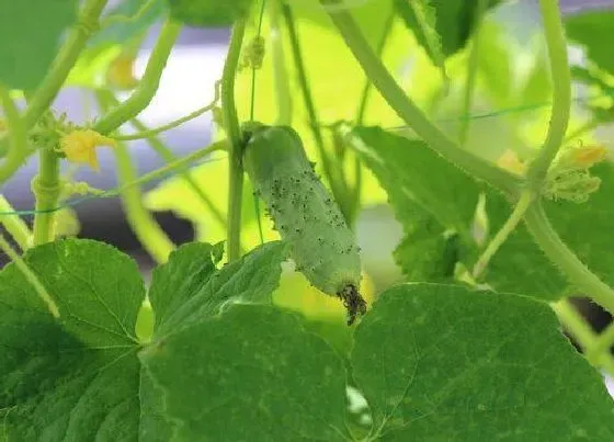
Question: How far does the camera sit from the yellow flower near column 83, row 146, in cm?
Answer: 67.6 cm

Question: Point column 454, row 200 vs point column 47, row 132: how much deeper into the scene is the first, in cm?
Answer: 18.5 cm

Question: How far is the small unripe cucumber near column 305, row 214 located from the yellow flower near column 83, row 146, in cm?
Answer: 10.8 cm

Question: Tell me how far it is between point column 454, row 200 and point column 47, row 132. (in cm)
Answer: 27.9 cm

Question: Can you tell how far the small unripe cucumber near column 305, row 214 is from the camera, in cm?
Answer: 70.1 cm

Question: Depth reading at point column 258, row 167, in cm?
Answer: 72.6 cm

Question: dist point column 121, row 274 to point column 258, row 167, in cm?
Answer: 8.5 cm

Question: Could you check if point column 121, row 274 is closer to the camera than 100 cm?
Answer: yep

